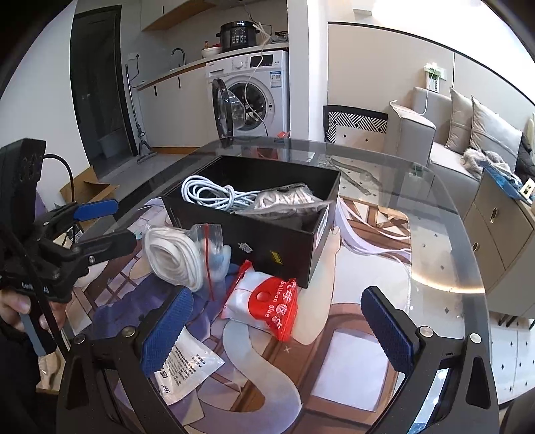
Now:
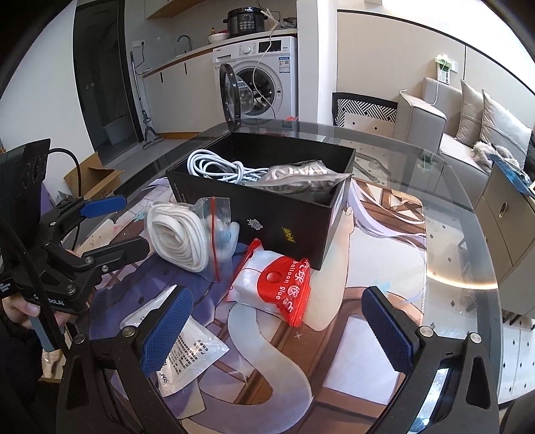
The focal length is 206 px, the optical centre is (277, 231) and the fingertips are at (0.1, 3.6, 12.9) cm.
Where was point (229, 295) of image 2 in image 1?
[223, 314]
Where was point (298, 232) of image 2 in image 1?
[285, 255]
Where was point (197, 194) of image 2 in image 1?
[192, 220]
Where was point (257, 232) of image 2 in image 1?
[248, 255]
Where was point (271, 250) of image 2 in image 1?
[260, 271]
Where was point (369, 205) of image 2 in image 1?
[356, 223]
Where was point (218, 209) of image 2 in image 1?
[211, 234]
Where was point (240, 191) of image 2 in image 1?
[231, 218]
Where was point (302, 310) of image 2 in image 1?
[289, 326]
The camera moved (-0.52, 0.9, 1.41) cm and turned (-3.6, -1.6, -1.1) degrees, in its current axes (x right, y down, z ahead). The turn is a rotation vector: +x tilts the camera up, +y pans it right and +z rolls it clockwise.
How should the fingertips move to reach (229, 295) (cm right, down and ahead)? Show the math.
Same point in image 1: (223, 314)
Lens distortion: small
Without the rotation = (223, 314) rotated by (3.6, 1.6, 1.1) degrees = (229, 298)
Disparity in y = 298 - 295 = 3 px, too small to triangulate
Depth by eye ≈ 15.7 cm
Right of the camera ≈ -3.8 cm
Down from the camera ≈ 5.2 cm
Offset = (right, down, depth) - fingertips = (-3.8, 5.2, 15.7) - (0.1, 3.6, 12.9) = (-3.9, 1.6, 2.8) cm
Between the fingers? no
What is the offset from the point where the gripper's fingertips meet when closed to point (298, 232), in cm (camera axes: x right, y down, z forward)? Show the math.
Same point in image 1: (285, 255)
Lens distortion: small
Without the rotation = (285, 255) rotated by (3.6, 1.6, 1.1) degrees = (290, 242)
Disparity in y = 242 - 232 = 10 px
Pixels from centre = 242 - 231 = 11 px
Depth = (focal length × move down - pixels from centre × move ahead) / disparity = (206 × 0.9 - 11 × 1.41) / 10 = (185.4 - 15.51) / 10 = 169.89 / 10 = 17.0 cm
Right of the camera = (x - centre x) × depth / focal length = (298 - 277) × 17.0 / 206 = 1.7 cm
Down from the camera = (y - centre y) × depth / focal length = (232 - 231) × 17.0 / 206 = 0.1 cm
Offset = (right, down, depth) - fingertips = (1.7, 0.1, 17.0) - (0.1, 3.6, 12.9) = (1.6, -3.5, 4.1) cm
Between the fingers? no
